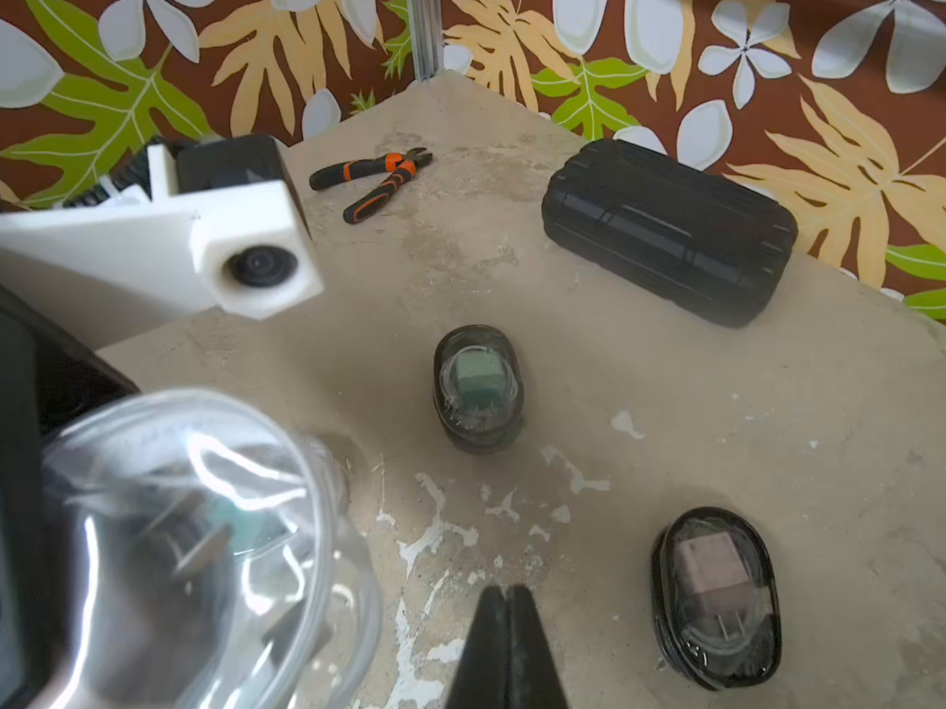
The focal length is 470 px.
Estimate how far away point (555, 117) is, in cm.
70.3
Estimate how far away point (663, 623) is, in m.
0.314
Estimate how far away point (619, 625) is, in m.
0.327
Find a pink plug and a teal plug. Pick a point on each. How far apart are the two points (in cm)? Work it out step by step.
Pink plug: at (713, 597), depth ≈ 31.0 cm
Teal plug: at (476, 388), depth ≈ 39.3 cm
Gap in the image plane ≈ 20.4 cm
Depth gap = 39.3 - 31.0 = 8.3 cm
Total distance = √(gap in the image plane² + depth gap²) = √(20.4² + 8.3²) = 22.0 cm
